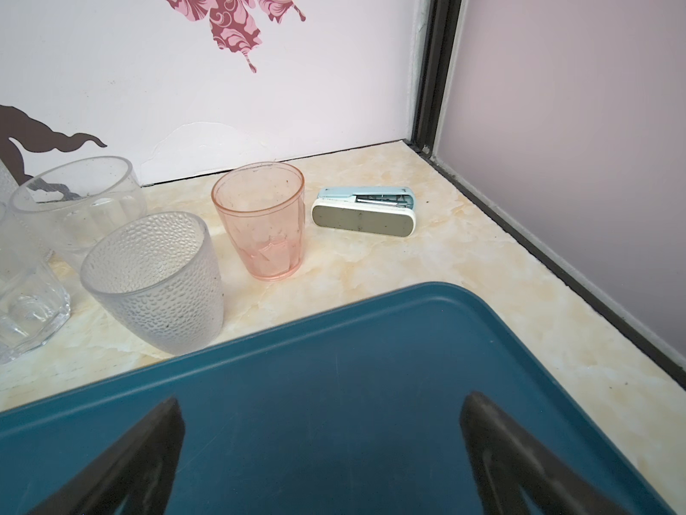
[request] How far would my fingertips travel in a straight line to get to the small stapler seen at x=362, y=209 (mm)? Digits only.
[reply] 220
